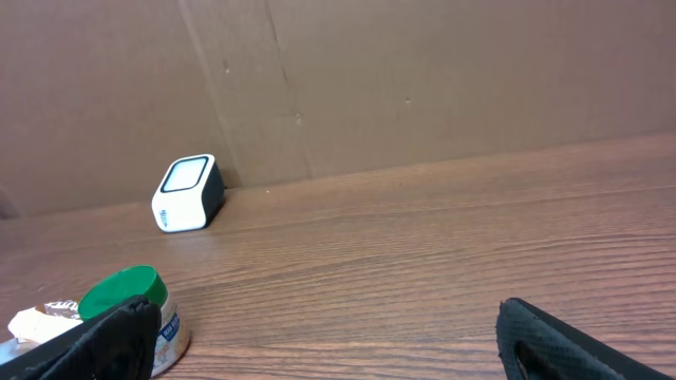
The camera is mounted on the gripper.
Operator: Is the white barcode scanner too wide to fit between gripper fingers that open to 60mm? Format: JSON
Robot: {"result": true}
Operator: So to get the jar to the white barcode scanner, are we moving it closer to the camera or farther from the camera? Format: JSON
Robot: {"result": "farther"}
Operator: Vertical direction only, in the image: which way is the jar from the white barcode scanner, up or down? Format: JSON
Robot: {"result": "down"}
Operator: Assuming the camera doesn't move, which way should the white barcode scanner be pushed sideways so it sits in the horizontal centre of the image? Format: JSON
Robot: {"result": "right"}
